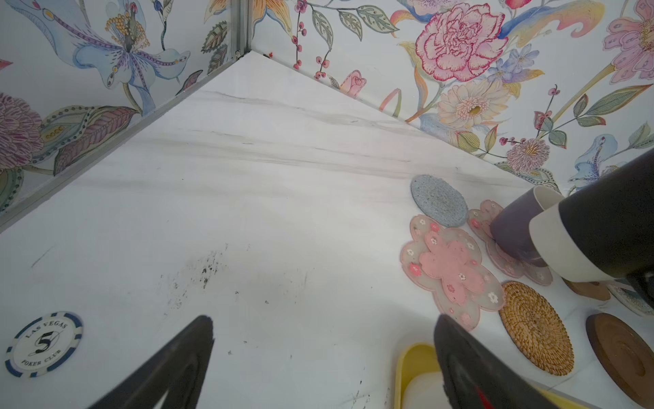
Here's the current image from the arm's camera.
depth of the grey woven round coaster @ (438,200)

15.9 inches.

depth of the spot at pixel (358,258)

11.6 inches.

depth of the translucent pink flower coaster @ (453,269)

12.9 inches.

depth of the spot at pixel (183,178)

11.3 inches.

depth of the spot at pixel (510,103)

19.7 inches.

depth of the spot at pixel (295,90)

18.7 inches.

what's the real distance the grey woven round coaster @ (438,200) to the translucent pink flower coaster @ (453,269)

4.7 inches.

